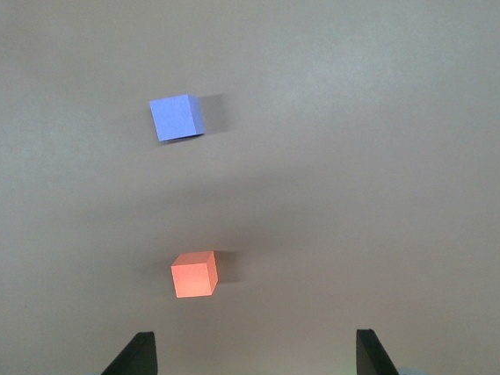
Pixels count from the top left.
Tell me the move, in the camera's own directions (left/right, up/down, forward/back), that brings the blue block at pixel (177, 118) to where the orange block at pixel (193, 270) is.
7 mm right, 240 mm down and 68 mm forward
Compared with 96 mm, is the blue block at pixel (177, 118) wider? (Y/N)
N
With the gripper fingers opening to 43 mm, is the orange block at pixel (193, 270) narrow enough to fit between them? (Y/N)
N
